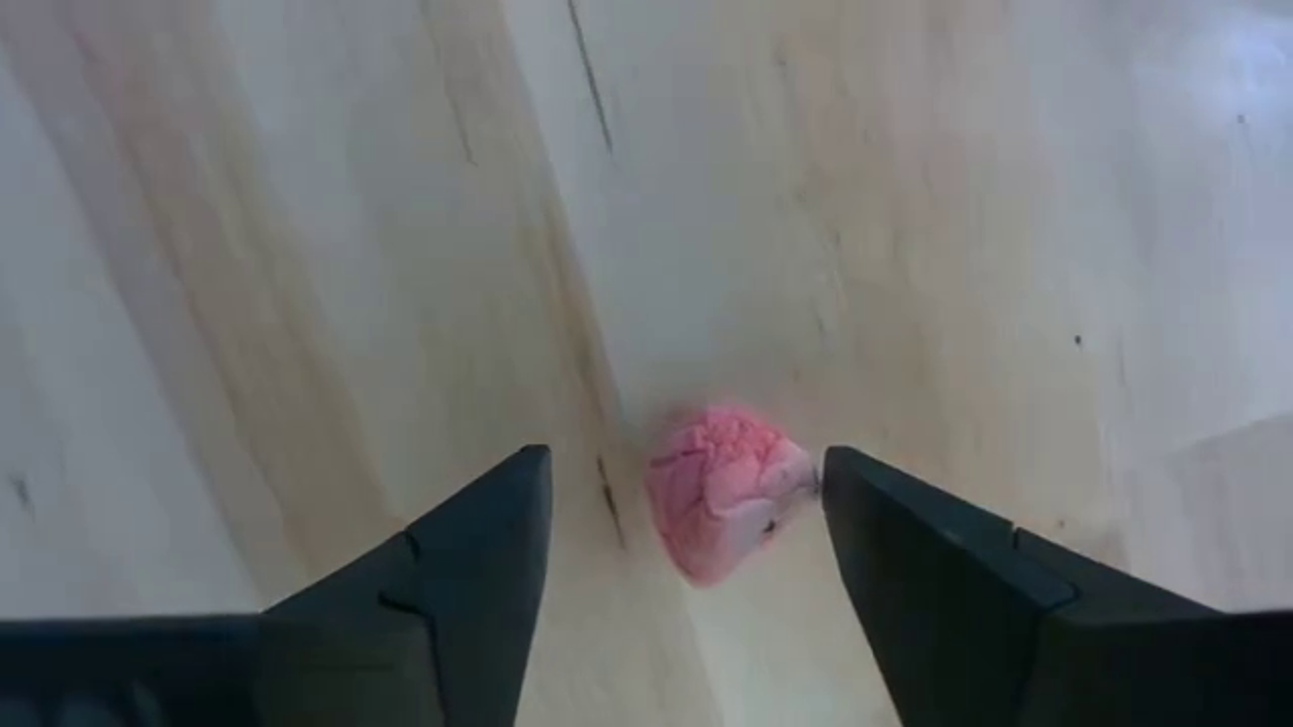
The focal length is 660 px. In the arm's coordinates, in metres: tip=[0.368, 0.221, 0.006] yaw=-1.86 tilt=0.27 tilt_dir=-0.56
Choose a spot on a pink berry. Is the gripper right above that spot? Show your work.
Pink berry: at (722, 491)
Where the gripper would land: (707, 471)
Error right in the image ≈ 0.002 m
Error up in the image ≈ -0.003 m
Image right, in the arm's axes = (cos(yaw), sin(yaw)) = (cos(-1.86), sin(-1.86)) = (-0.285, -0.958)
Image up, in the arm's axes = (-sin(yaw), cos(yaw)) = (0.958, -0.285)
Move = error right · image right + error up · image up = 0.002 · (-0.285, -0.958) + (-0.003) · (0.958, -0.285) = (-0.003, -0.001) m
Target = tip + move = (0.368, 0.221) + (-0.003, -0.001) = (0.365, 0.220) m
Length of the move = √((-0.003)² + (-0.001)²) = 0.003 m
Lined up (within 0.02 m)? 0.003 < 0.02, so yes
